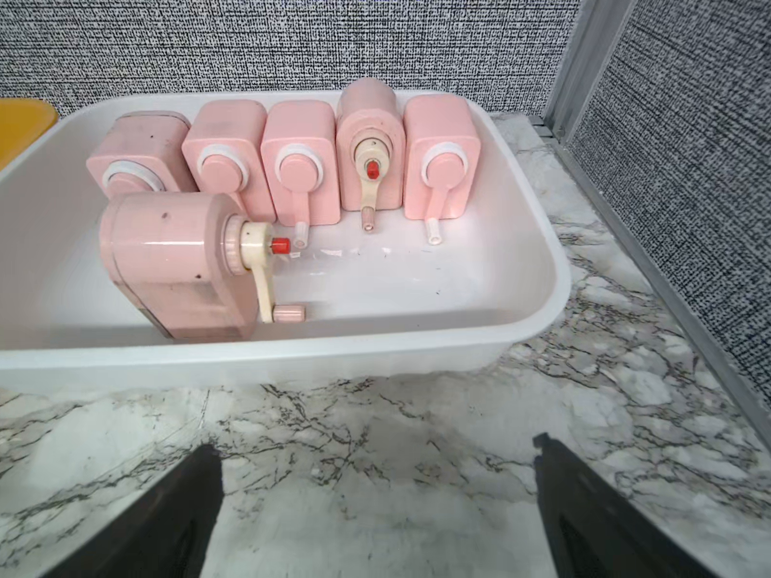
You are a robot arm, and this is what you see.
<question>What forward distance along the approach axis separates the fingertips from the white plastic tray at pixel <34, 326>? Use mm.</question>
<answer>118 mm</answer>
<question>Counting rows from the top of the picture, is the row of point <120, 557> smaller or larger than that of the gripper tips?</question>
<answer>larger</answer>
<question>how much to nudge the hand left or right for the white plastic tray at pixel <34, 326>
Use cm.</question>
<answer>left 23.3 cm</answer>
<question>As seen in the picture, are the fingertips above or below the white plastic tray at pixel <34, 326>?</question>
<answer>below</answer>
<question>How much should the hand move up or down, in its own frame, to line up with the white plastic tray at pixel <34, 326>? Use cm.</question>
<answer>down 3.6 cm</answer>
